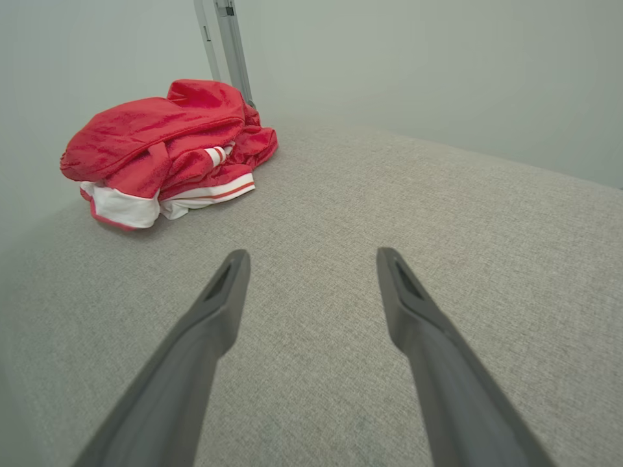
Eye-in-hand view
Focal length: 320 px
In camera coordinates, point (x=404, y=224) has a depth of 28.2 centimeters.
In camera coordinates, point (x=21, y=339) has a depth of 26.1 centimeters.
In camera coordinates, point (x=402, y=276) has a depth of 9.5 centimeters.
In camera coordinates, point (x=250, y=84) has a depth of 100.4 centimeters.
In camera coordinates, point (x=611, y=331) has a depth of 19.1 centimeters.
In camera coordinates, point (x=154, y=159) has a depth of 29.5 centimeters.
